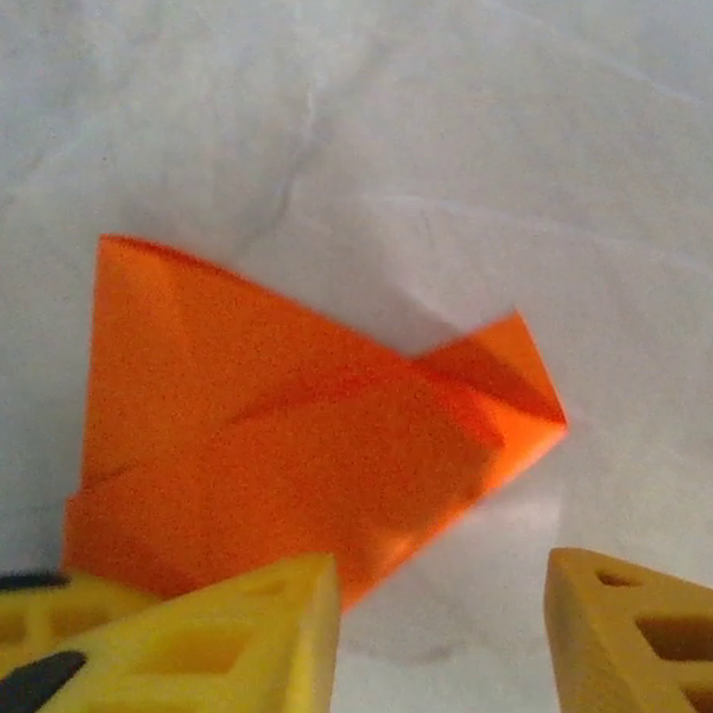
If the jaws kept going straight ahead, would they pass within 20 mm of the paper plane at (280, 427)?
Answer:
No
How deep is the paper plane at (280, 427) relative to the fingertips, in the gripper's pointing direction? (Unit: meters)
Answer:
Around 0.02 m to go.
